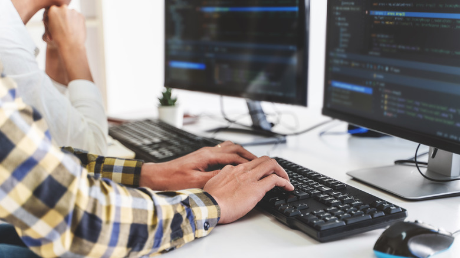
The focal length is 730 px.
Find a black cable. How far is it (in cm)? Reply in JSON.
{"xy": [411, 160], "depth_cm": 174.1}
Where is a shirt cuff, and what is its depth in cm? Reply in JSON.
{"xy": [203, 211], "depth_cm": 135.3}
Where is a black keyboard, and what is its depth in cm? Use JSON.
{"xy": [327, 206], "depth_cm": 139.6}
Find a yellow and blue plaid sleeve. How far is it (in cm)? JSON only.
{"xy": [109, 167], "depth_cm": 158.1}
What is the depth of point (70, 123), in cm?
176.8
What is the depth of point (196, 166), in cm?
161.5
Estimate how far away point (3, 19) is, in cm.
170.9
